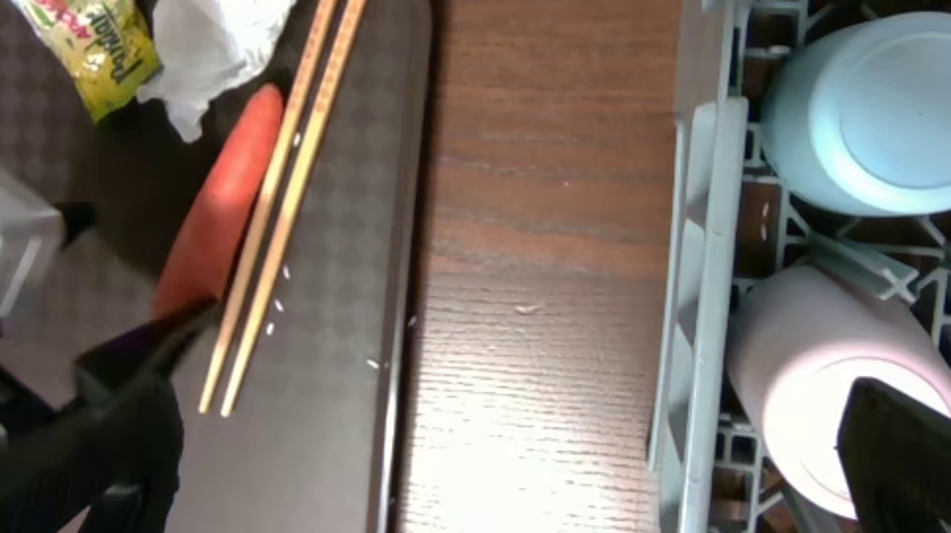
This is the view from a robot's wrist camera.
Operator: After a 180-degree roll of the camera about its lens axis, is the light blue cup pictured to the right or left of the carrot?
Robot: left
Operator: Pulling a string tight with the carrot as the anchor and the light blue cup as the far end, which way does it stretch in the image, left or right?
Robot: right
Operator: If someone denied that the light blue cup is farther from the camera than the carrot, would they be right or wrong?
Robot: right
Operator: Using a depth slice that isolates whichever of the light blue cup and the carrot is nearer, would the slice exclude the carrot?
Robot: yes
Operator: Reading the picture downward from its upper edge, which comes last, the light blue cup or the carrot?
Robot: the carrot
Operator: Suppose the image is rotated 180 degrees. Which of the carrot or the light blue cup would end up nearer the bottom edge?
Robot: the light blue cup
